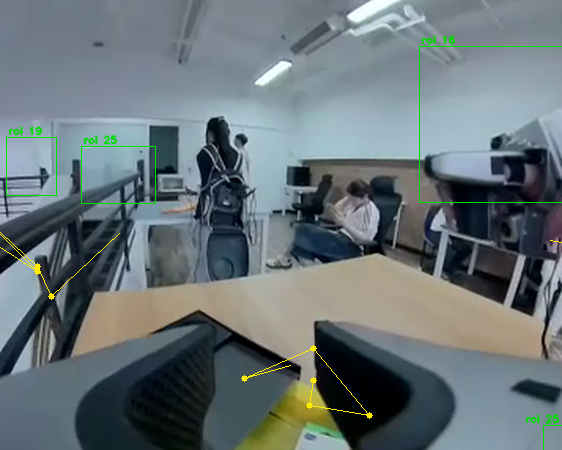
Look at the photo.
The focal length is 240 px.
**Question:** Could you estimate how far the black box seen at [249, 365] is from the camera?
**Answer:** about 0.38 m

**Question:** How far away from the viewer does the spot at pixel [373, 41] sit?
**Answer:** about 2.63 m

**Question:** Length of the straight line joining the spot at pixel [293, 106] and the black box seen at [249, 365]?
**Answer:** about 6.23 m

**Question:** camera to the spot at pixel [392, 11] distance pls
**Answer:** about 1.86 m

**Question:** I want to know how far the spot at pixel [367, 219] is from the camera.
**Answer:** about 2.01 m

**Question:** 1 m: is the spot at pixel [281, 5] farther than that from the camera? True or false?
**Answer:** true

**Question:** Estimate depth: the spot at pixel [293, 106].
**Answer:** about 5.66 m

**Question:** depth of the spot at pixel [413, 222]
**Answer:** about 3.55 m

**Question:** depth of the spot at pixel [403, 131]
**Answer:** about 3.42 m

